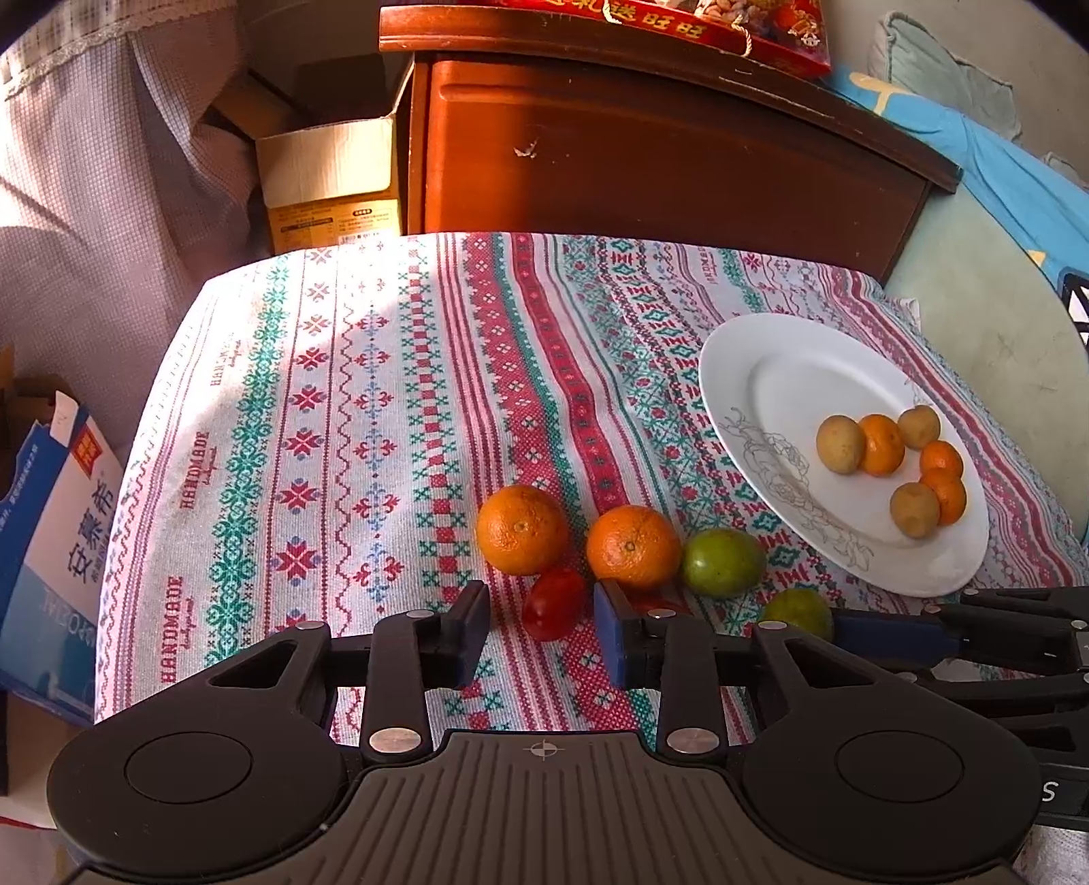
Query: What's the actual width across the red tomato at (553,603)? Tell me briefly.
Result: 27 millimeters wide.
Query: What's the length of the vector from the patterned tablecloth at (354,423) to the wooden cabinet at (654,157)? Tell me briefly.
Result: Best guess: 264 millimeters.
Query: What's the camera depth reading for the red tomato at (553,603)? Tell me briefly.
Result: 161 millimeters.
